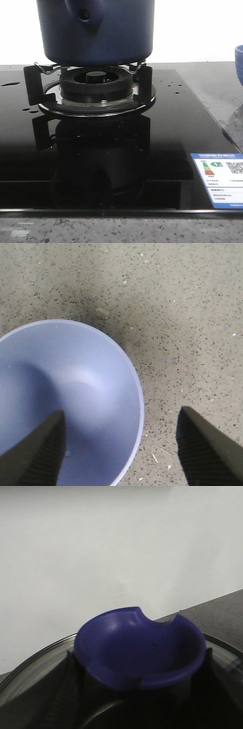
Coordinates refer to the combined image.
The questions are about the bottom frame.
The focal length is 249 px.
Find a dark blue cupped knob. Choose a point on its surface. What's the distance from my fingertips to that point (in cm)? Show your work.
Where the fingertips would meet: pixel (139, 668), depth ≈ 11.6 cm
Dark blue cupped knob: pixel (139, 650), depth ≈ 11.7 cm
Forward = object depth - fingertip depth = 11.7 - 11.6 = 0.1 cm
Right of the fingertips ≈ 0.0 cm
Down from the fingertips ≈ -0.8 cm
Straight-line distance = √(forward² + right² + down²) = √(0.1² + 0.0² + (-0.8)²) = 0.8 cm
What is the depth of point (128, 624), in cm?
12.3
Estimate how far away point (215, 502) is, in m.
0.450
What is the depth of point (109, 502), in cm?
35.2
